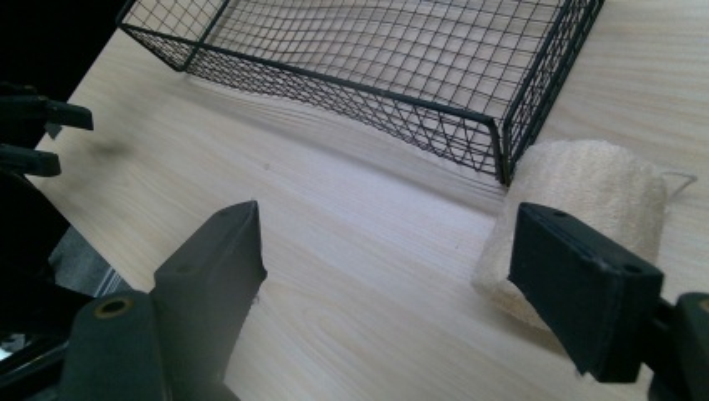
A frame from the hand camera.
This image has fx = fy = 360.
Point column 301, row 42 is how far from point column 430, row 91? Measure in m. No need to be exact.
~0.15m

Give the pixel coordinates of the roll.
column 587, row 187

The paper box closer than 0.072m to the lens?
not in view

